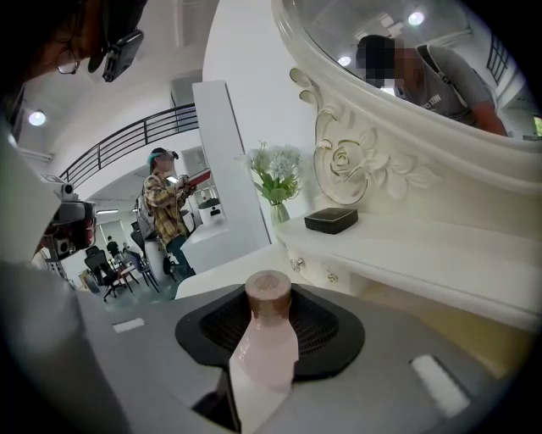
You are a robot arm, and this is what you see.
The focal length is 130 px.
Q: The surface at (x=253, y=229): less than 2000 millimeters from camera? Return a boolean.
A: True
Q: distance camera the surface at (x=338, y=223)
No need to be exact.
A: Roughly 166 millimeters from the viewpoint.
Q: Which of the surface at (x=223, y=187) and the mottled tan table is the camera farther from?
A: I can't spot any mottled tan table.
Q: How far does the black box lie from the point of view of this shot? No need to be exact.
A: Maybe 167 millimeters.
